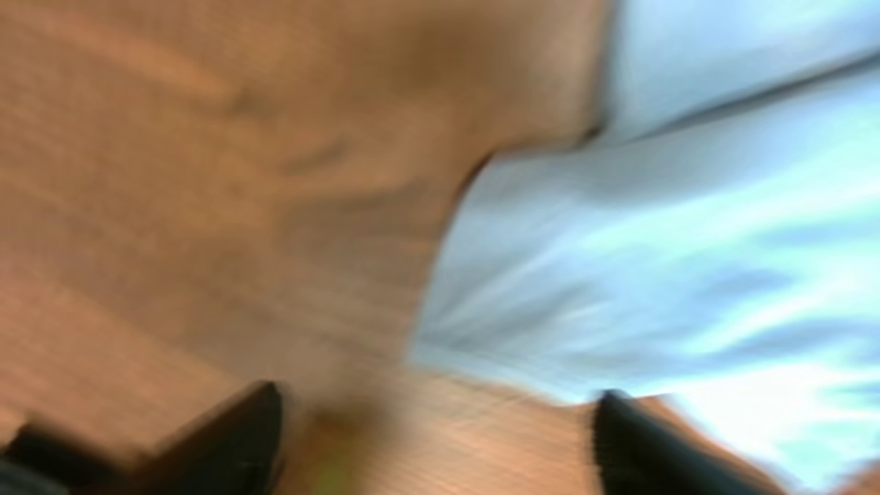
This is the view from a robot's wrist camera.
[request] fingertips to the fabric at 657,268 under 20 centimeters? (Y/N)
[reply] Y
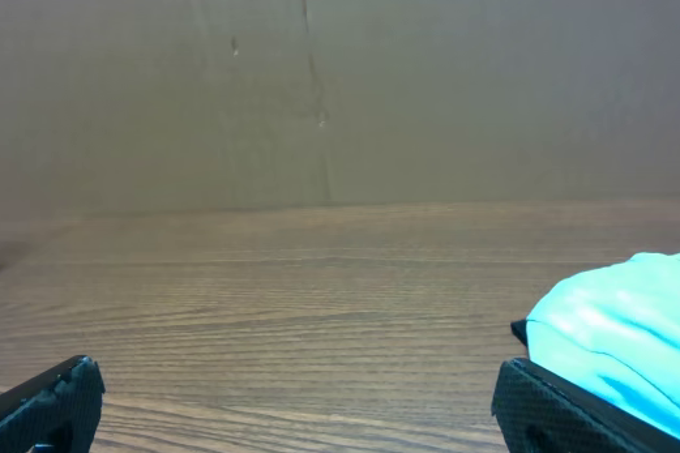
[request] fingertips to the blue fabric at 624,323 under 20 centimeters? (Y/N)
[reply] N
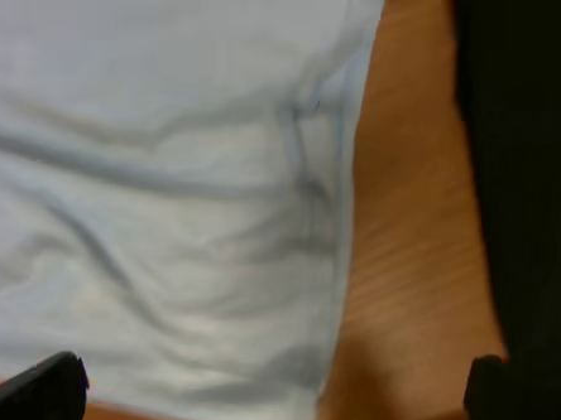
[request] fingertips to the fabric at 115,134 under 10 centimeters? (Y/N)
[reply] N
